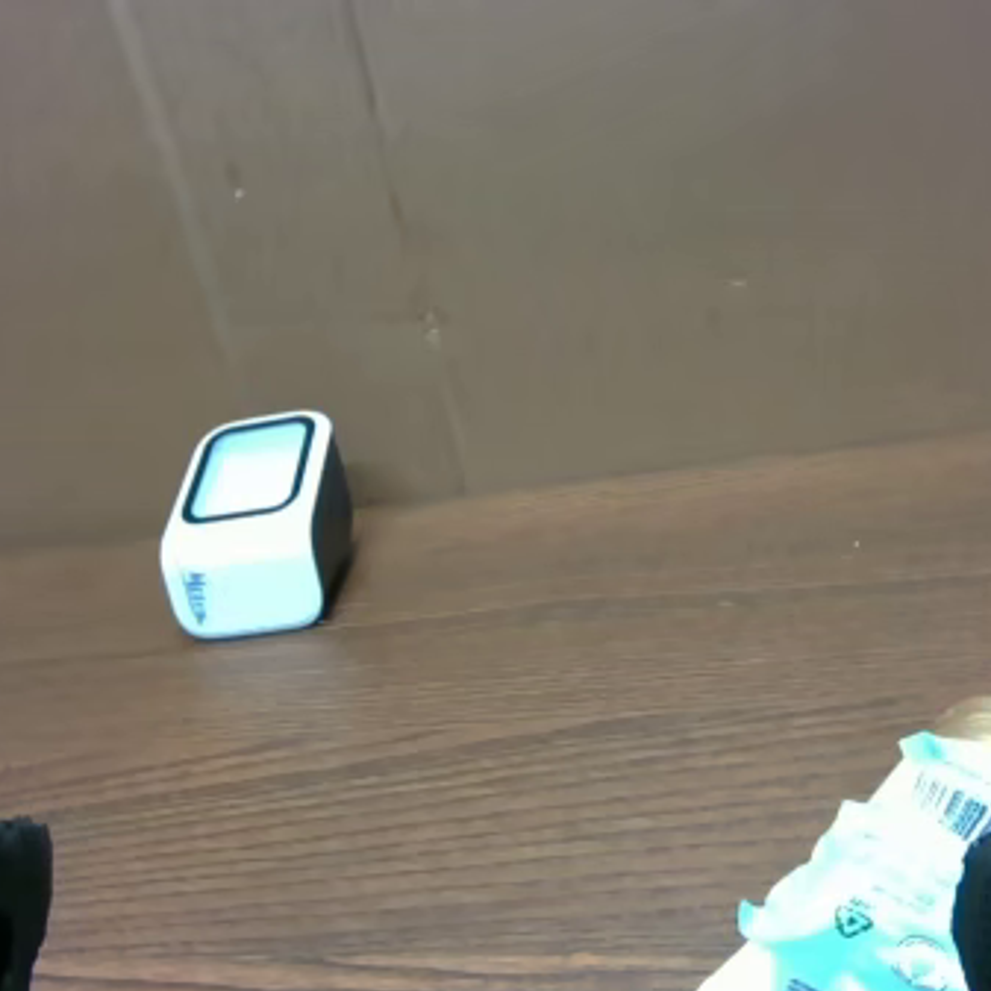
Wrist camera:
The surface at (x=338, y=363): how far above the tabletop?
It's 10.1 cm up.
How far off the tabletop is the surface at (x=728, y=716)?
It's 0.0 cm up.
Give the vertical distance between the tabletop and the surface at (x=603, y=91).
Its height is 23.0 cm.
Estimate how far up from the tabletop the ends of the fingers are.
The tips are 18.4 cm up.
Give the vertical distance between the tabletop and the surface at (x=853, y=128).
Its height is 18.6 cm.
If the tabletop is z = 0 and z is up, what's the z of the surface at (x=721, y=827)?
It's 0.0 cm up.
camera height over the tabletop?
It's 25.5 cm up.
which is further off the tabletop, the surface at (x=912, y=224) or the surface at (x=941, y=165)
It's the surface at (x=941, y=165).
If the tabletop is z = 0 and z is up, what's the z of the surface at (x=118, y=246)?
It's 20.2 cm up.
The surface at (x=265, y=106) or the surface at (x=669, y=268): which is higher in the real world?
It's the surface at (x=265, y=106).
